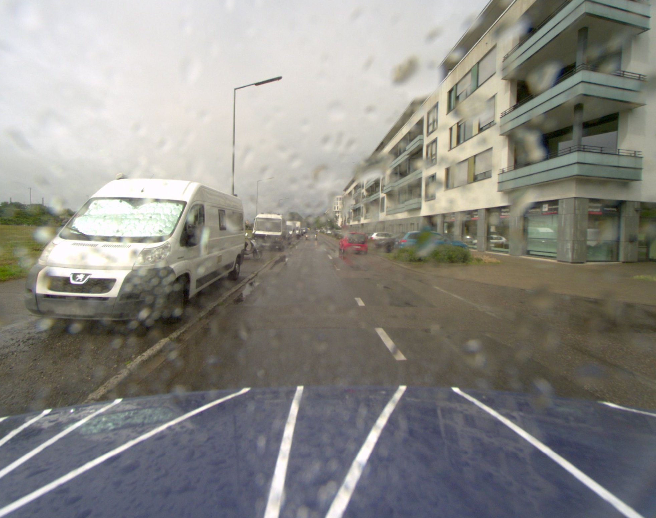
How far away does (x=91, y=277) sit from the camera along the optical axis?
12.5 ft

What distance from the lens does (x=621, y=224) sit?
16.4m

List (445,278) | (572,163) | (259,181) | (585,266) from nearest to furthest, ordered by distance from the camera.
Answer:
(445,278) < (572,163) < (585,266) < (259,181)

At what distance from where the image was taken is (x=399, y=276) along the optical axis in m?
11.3

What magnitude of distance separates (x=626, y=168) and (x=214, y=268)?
62.0ft

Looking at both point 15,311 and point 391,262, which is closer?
point 15,311

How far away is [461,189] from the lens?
25.9 meters

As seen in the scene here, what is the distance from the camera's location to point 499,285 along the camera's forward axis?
34.5ft

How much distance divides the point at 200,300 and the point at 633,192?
2062 centimetres

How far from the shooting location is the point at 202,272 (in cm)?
560

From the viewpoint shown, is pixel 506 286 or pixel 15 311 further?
pixel 506 286

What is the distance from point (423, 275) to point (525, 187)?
10110 millimetres

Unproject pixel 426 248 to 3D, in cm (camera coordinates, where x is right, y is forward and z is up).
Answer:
(501, 1631, 60)

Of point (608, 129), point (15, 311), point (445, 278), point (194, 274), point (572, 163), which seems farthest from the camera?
point (608, 129)

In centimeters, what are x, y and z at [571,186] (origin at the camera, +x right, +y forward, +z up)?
(1137, 1520, 351)

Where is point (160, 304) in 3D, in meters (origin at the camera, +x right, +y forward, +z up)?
(-2.35, 4.08, -0.63)

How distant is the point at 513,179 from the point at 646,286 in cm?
978

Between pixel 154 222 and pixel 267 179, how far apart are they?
3895 centimetres

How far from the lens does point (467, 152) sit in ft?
81.3

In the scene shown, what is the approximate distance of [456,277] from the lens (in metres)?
12.1

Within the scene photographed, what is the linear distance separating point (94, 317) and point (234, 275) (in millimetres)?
4727

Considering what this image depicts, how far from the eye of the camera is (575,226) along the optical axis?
15.1 meters
